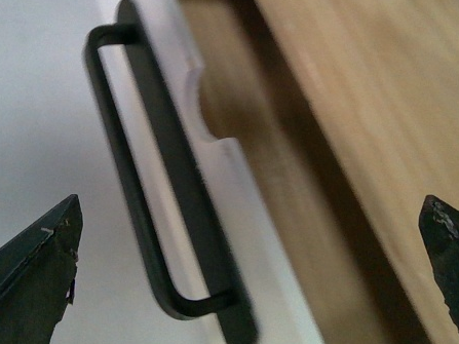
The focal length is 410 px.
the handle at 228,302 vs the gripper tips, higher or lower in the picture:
lower
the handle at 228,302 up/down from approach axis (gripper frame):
3.7 inches down
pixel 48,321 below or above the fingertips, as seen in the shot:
below
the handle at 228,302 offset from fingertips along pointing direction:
1.6 inches
